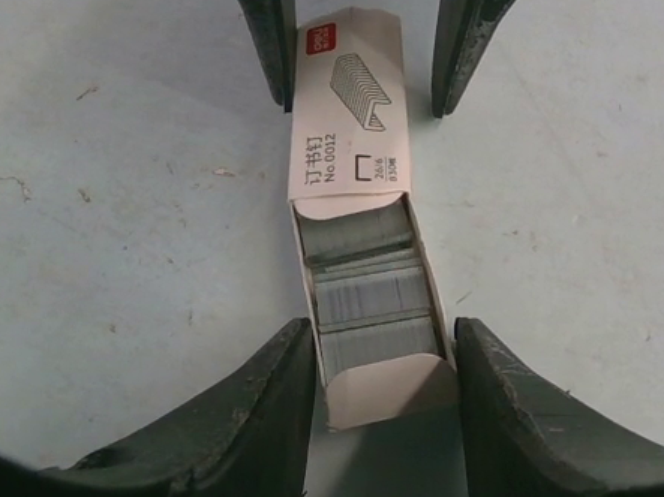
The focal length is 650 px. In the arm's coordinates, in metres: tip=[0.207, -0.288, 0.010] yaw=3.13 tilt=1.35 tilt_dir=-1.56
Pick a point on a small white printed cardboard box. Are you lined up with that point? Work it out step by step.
Small white printed cardboard box: pixel (349, 129)
Where the gripper would land, going straight down: (384, 331)
Error right in the image ≈ -0.008 m
Error up in the image ≈ 0.046 m
Image right, in the arm's axes = (cos(yaw), sin(yaw)) = (cos(3.13), sin(3.13)) = (-1.000, 0.012)
Image up, in the arm's axes = (-sin(yaw), cos(yaw)) = (-0.012, -1.000)
Move = error right * image right + error up * image up = -0.008 * (-1.000, 0.012) + 0.046 * (-0.012, -1.000) = (0.007, -0.046) m
Goal = tip + move = (0.207, -0.288) + (0.007, -0.046) = (0.214, -0.334) m
Length of the move = sqrt(0.007^2 + (-0.046)^2) = 0.047 m
Lined up (within 0.02 m)? 0.047 >= 0.02, so no
